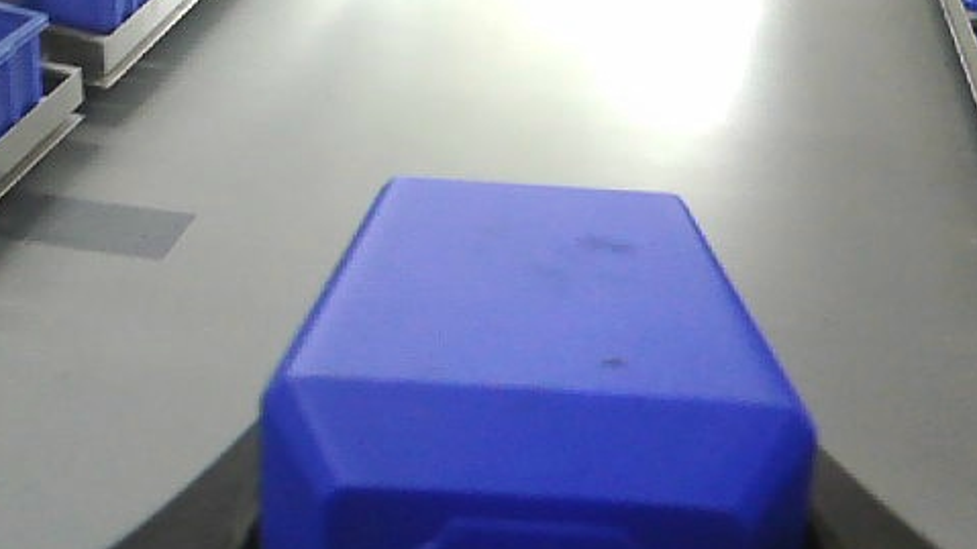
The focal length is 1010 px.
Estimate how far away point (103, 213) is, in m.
1.855
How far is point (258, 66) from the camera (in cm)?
231.9
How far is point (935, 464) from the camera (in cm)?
139.9
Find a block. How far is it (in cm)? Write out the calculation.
Location: (531, 352)
Edge pixels: (262, 458), (812, 458)
Size in the image = 812 - 262 = 550 px
True size: about 4.7 cm
Distance = focal length * true size / size in the image = 1010 * 4.7 / 550 = 8.6 cm
